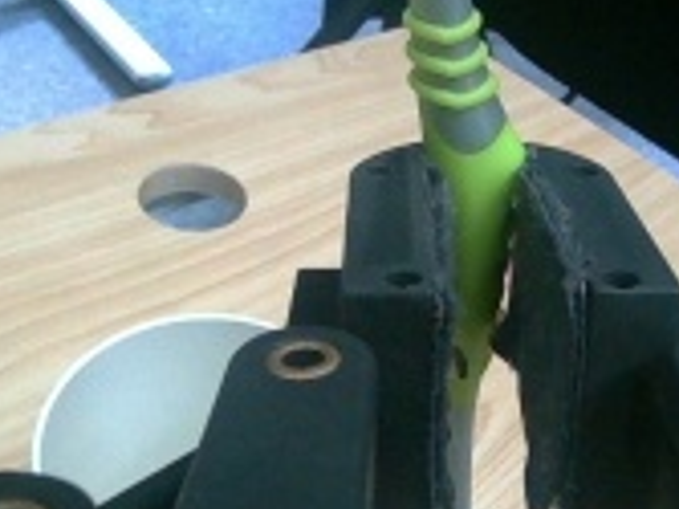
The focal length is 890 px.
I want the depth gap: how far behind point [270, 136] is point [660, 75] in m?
0.812
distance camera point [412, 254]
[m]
0.084
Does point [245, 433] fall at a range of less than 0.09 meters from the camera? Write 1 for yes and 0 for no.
1
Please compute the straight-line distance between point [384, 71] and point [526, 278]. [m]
0.451
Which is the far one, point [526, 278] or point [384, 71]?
point [384, 71]
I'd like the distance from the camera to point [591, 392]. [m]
0.079
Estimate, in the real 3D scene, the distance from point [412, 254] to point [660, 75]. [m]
1.306
